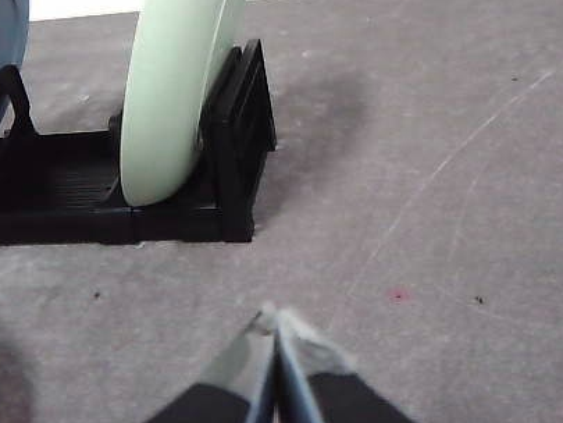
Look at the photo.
Of point 289,330 and point 227,292, which has the smaller depth?
(1) point 227,292 (2) point 289,330
=> 2
Find the real distance, not the image one, between point 220,86 and point 145,32.
(1) 65.5 cm (2) 16.0 cm (3) 7.9 cm (4) 32.4 cm
=> 3
How far away from the viewer does point 145,32 sit?
(1) 57.5 cm (2) 26.8 cm (3) 123.5 cm
=> 2
What distance separates point 142,253 from the camera?
(1) 36.5 cm (2) 22.3 cm
=> 1
Work out how far point 220,86 is from the camera's viewpoint.
(1) 20.3 cm (2) 57.9 cm (3) 34.3 cm (4) 97.8 cm
=> 3
How far off is point 316,255 from point 142,253?
(1) 6.0 cm (2) 10.3 cm
=> 2
So how far away from us is point 491,201 in this picture?
(1) 23.9 cm (2) 35.9 cm (3) 53.9 cm
=> 2
